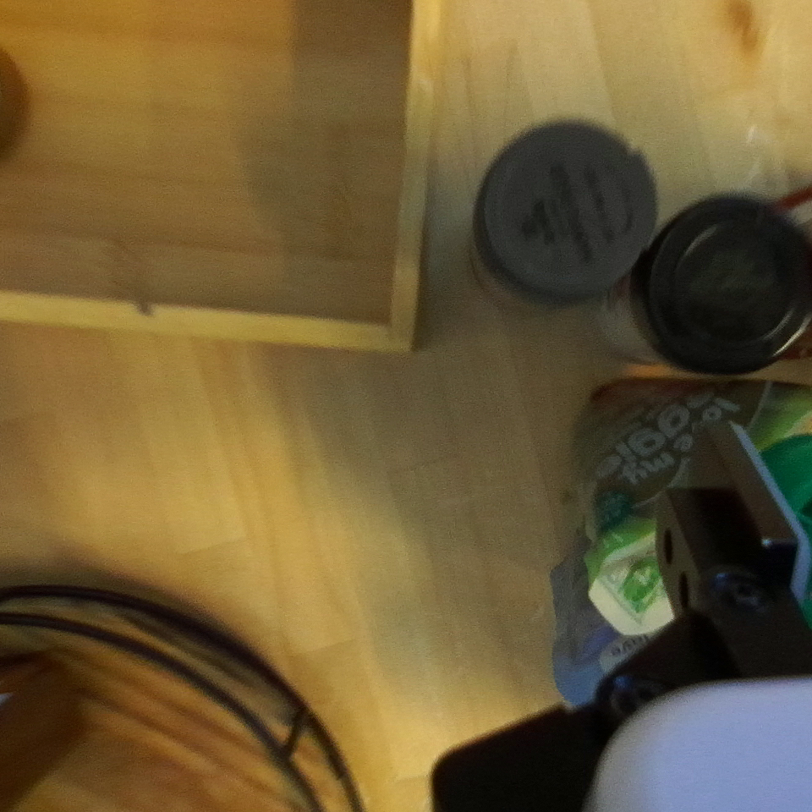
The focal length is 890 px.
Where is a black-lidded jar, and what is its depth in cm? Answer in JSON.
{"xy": [727, 286], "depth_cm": 21.9}
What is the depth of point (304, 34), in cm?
30.4
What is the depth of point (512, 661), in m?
0.34
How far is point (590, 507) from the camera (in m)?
0.24
